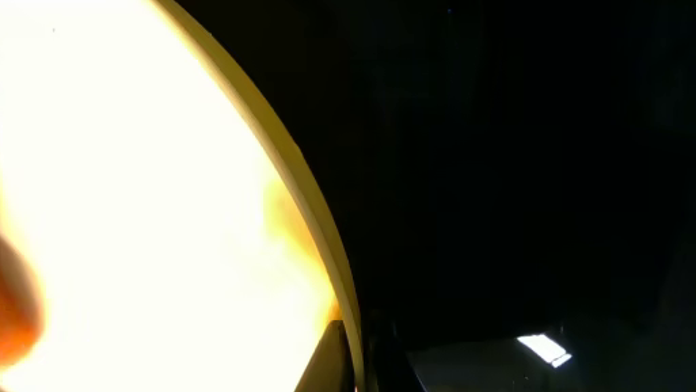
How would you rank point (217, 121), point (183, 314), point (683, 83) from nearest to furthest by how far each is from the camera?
point (683, 83), point (217, 121), point (183, 314)

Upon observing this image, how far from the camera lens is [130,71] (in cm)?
9.1

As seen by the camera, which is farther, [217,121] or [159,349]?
[159,349]

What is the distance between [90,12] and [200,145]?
3.4 cm

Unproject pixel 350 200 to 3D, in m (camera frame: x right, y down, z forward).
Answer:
(0.001, 0.001, 0.091)

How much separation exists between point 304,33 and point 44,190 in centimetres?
8.4

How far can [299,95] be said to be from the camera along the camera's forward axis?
0.09 metres

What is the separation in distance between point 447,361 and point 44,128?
0.11 metres

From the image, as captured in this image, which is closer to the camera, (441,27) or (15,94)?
(441,27)

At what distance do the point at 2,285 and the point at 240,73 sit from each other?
0.361 ft

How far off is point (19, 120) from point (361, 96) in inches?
3.41

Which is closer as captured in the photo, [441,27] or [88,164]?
[441,27]

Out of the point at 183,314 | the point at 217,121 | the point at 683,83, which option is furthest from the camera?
the point at 183,314

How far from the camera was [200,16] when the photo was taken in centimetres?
8.5

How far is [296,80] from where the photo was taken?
0.08m

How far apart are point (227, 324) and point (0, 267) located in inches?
3.05

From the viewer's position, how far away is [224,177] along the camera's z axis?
9.4 centimetres

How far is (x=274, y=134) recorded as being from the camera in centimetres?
8.3

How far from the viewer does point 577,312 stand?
86 millimetres

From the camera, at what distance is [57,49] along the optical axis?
94 mm

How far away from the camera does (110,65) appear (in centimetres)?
9.2

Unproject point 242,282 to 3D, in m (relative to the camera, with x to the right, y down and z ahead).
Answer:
(-0.025, 0.020, 0.104)

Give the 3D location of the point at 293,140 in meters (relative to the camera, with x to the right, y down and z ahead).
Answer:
(-0.011, -0.011, 0.087)
